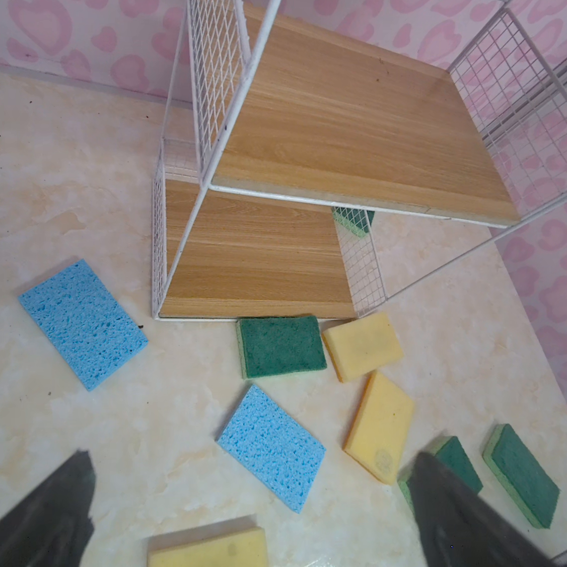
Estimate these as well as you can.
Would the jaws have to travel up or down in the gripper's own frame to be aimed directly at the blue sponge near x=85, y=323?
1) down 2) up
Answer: 1
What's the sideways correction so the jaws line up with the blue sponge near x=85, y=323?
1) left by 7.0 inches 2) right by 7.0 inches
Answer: 1
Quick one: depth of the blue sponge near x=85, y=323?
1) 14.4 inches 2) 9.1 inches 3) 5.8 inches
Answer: 1
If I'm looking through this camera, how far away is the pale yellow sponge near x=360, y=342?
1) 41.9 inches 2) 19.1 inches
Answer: 2
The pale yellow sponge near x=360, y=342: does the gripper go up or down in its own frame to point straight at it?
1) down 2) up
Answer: 1
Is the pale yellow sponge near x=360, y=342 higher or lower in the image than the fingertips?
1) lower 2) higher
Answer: 2
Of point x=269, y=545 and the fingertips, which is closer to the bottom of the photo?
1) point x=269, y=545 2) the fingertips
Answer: 1
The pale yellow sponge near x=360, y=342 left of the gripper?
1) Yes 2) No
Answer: 2
